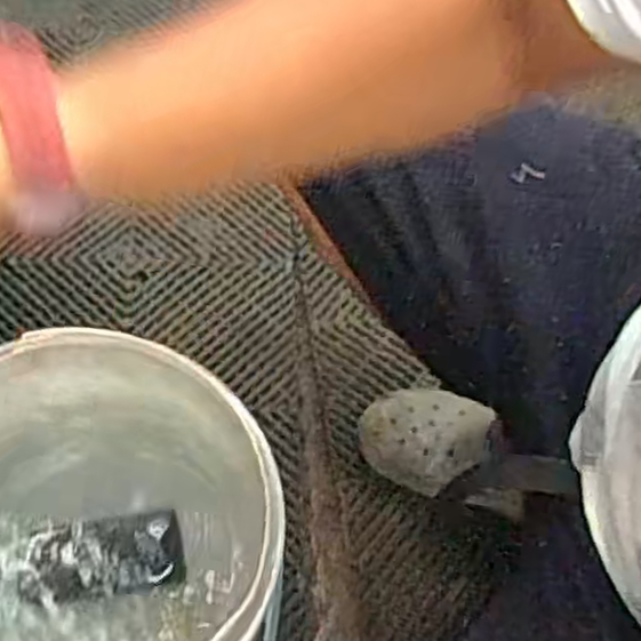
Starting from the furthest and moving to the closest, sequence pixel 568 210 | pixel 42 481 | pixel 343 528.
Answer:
pixel 343 528
pixel 42 481
pixel 568 210

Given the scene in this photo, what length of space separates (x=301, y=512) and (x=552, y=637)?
0.910 ft

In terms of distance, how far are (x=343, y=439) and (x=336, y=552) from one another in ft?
0.422

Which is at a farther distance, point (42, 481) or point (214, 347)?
point (214, 347)

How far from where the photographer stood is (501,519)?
90.2cm

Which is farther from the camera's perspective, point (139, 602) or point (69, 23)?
point (69, 23)

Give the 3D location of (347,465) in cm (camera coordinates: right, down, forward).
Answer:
(2.9, 16.0, 92.8)

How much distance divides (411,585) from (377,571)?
37 mm

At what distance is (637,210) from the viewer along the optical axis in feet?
2.024

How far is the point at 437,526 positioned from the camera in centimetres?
90.3

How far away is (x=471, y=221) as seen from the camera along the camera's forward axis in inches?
24.19

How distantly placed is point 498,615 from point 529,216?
0.442 metres

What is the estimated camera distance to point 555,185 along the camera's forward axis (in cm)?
61.3

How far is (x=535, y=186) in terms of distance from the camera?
61.3cm

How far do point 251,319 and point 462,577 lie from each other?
37.9 cm

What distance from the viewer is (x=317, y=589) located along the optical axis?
855 millimetres

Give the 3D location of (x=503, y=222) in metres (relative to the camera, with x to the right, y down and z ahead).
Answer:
(0.123, -0.065, 0.614)

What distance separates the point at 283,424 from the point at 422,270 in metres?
0.365

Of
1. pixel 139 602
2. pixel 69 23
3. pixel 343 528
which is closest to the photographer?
pixel 139 602

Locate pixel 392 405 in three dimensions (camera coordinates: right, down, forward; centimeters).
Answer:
(7.5, 9.2, 92.0)

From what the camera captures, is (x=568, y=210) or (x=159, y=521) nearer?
(x=568, y=210)

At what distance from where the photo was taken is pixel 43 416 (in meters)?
0.710

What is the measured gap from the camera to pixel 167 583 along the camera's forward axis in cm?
71.2
